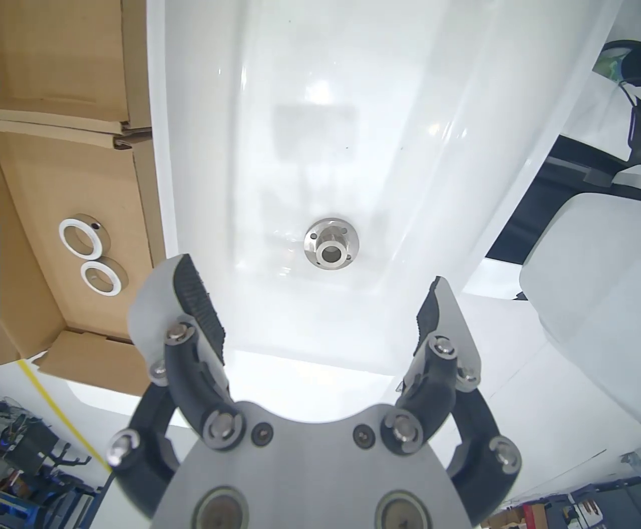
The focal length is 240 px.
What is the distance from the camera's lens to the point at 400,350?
1.089ft

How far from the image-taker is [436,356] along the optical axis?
7.8 centimetres

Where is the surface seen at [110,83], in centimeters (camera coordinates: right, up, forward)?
(-16.7, 15.2, 18.1)

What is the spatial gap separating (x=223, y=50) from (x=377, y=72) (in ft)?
0.382

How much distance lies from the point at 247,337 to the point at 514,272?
0.682 meters

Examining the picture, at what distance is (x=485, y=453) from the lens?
0.198 feet

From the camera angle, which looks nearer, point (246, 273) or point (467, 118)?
point (467, 118)

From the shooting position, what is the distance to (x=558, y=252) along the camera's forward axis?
0.256 meters

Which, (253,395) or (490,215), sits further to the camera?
(253,395)

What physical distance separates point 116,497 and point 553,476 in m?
4.322

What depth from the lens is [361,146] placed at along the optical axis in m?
0.199

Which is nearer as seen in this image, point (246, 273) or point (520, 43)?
point (520, 43)

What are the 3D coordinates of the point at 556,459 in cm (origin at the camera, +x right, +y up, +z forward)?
(253.8, -198.4, 215.0)

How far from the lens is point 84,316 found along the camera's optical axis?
327 millimetres

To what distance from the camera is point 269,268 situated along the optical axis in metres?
0.268

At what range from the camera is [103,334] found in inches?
13.55

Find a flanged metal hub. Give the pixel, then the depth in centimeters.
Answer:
(330, 243), 22.4 centimeters

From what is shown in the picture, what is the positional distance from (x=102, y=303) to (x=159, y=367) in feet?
1.076
